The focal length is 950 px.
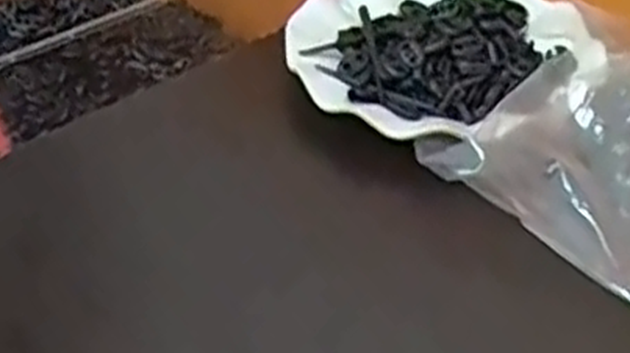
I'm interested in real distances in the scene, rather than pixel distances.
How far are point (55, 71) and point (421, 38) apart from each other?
1.136 feet

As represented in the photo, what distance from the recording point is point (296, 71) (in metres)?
0.561

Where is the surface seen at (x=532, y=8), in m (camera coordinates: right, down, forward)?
(0.140, -0.109, 0.622)

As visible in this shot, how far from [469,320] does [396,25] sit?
0.654ft

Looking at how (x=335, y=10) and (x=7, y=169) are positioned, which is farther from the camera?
(x=335, y=10)

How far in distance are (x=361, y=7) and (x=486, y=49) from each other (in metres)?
0.083

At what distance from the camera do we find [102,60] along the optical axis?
0.800m

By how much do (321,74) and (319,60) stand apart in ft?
0.046

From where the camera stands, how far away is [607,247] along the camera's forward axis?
1.510ft

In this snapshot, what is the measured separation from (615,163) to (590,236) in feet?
0.195

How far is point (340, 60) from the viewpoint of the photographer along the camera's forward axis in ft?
1.893

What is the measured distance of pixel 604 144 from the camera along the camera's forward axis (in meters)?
0.516

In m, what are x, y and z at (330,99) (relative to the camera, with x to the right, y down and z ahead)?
(0.009, -0.044, 0.544)

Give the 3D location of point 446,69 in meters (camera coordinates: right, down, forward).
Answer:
(0.077, -0.063, 0.564)

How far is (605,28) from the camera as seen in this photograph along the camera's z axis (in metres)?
0.592

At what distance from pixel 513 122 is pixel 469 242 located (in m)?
0.067

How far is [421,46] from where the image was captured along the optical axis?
0.582 meters

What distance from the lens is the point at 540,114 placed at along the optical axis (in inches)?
20.22

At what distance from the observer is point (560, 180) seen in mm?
476
